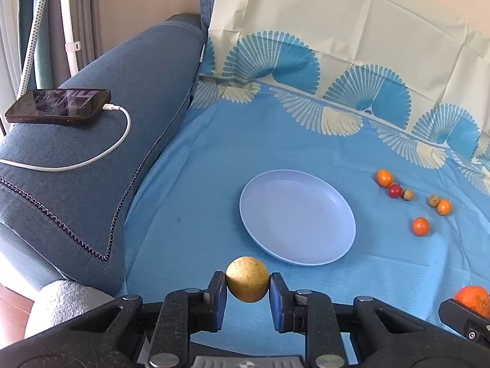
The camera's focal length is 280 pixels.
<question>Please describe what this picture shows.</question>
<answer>A black gripper holds a round yellow-brown object above a sofa covered with a blue patterned cloth, on which there are an empty plate and several small round fruit-like items, while a phone with a white cable rests on the armrest.</answer>
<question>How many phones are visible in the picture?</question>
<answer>One phone.</answer>
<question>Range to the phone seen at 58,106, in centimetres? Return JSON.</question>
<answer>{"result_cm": 29.3}</answer>
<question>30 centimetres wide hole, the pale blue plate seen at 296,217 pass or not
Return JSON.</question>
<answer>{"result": true}</answer>
